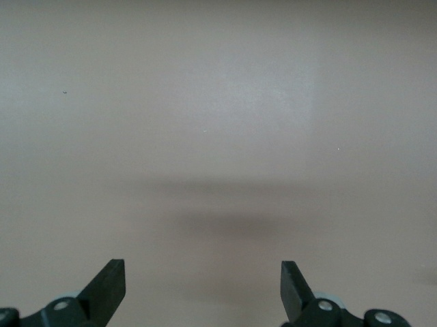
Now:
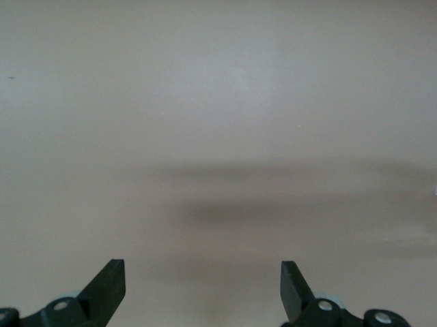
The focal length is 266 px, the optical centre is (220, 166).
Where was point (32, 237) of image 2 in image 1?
[67, 246]
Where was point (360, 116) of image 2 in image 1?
[398, 141]
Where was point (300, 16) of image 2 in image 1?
[344, 44]
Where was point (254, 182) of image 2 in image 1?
[291, 201]
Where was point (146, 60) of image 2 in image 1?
[193, 80]
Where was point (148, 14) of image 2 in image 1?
[198, 38]
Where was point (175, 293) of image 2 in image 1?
[204, 310]
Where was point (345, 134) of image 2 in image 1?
[383, 158]
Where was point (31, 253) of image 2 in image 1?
[65, 262]
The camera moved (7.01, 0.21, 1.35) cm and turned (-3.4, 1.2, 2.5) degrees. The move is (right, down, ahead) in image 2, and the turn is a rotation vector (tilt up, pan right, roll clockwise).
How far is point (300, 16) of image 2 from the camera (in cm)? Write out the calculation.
Match in image 1: (344, 44)
Lens distortion: small
Corrected for the turn = (344, 44) rotated by (3.4, -1.2, -2.5) degrees = (335, 20)
Disparity in x = 335 - 300 = 35 px
Pixels from centre = 335 - 220 = 115 px
Depth = (focal length × move right - pixels from centre × move ahead) / disparity = (266 × 7.01 - 115 × 1.35) / 35 = (1864.66 - 155.25) / 35 = 1709.41 / 35 = 48.8 cm
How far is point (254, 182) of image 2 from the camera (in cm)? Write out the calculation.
Match in image 1: (291, 201)
Lens distortion: small
Corrected for the turn = (291, 201) rotated by (3.4, -1.2, -2.5) degrees = (286, 182)
Disparity in x = 286 - 254 = 32 px
Pixels from centre = 286 - 220 = 66 px
Depth = (focal length × move right - pixels from centre × move ahead) / disparity = (266 × 7.01 - 66 × 1.35) / 32 = (1864.66 - 89.1) / 32 = 1775.56 / 32 = 55.5 cm
